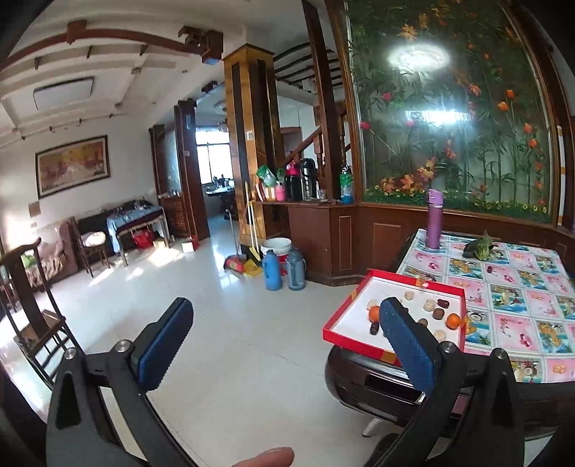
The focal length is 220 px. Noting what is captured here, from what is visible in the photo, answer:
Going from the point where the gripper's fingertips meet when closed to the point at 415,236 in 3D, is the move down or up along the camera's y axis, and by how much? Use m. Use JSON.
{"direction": "up", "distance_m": 0.035}

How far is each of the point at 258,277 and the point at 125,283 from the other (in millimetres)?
1723

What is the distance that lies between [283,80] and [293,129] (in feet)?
6.131

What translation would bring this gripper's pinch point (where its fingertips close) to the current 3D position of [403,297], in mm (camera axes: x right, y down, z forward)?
(276, 106, 319)

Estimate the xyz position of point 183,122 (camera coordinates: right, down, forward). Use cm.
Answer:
(-167.7, -188.6, 301.6)

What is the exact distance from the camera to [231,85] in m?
2.003

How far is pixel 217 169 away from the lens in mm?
5260

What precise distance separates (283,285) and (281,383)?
1089 mm

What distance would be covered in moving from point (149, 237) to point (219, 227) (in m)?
1.406

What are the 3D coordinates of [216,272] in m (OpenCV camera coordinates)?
(-0.776, 0.402, 2.427)

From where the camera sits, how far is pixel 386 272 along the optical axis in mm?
521

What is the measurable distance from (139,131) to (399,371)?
5.433 m

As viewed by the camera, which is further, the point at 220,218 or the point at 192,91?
the point at 220,218

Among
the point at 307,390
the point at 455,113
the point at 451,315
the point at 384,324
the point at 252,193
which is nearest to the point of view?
the point at 384,324

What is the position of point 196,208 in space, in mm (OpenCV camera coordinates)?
(-1490, -476, 3518)

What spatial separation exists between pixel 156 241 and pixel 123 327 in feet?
7.784

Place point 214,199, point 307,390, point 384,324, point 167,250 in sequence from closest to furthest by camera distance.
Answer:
point 384,324 → point 307,390 → point 167,250 → point 214,199

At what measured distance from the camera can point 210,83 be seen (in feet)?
8.201

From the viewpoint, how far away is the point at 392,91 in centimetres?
126.2

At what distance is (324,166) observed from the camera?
1.820 metres

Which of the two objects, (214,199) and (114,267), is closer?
(114,267)

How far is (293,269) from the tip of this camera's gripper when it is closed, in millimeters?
1750

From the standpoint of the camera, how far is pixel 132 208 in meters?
3.163

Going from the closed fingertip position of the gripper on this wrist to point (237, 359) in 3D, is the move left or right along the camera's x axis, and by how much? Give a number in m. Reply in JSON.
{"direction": "left", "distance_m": 0.292}

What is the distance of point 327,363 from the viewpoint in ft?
1.155

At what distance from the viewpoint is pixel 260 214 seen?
89.34 inches
